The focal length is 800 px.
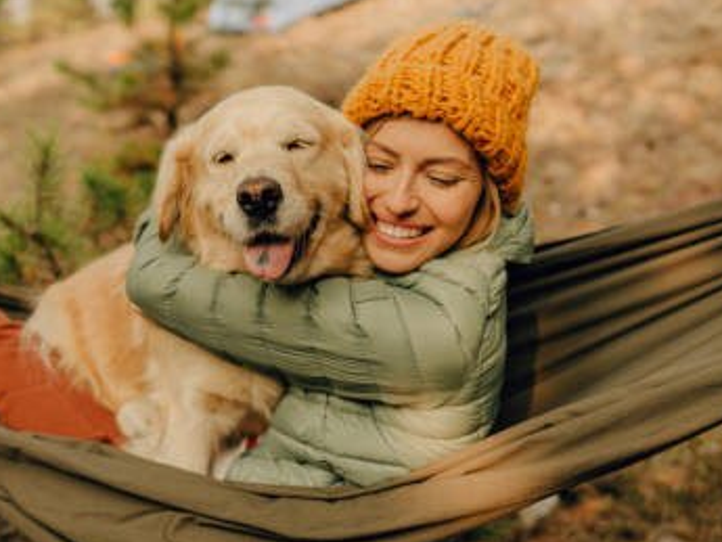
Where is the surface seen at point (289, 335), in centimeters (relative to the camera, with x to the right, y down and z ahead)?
(-15, 14, 168)

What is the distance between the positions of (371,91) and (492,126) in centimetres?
28

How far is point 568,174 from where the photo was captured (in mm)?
5283

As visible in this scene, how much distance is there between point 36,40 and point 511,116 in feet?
34.5

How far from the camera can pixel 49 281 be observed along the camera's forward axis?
287cm

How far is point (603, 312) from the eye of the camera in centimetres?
221

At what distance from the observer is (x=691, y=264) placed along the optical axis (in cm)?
220

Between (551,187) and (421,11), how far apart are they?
12.7ft

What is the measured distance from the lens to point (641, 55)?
6.35 m

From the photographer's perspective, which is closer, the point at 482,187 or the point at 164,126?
the point at 482,187

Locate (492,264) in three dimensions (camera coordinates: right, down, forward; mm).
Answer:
(268, -14, 1687)

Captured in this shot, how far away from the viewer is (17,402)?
199 cm

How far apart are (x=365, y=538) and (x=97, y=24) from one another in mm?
10372

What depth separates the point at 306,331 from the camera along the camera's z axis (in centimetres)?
167

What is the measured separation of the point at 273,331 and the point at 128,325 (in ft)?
1.93

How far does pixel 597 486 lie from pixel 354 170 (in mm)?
1745

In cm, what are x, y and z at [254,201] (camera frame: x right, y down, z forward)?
(-23, -15, 169)

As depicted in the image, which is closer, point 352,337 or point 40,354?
point 352,337

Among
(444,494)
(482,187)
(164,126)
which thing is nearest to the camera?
(444,494)

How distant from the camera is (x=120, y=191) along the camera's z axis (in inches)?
112

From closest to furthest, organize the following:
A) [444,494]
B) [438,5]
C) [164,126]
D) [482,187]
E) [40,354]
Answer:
[444,494] < [482,187] < [40,354] < [164,126] < [438,5]

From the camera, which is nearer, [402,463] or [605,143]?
[402,463]

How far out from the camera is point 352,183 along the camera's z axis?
184 cm
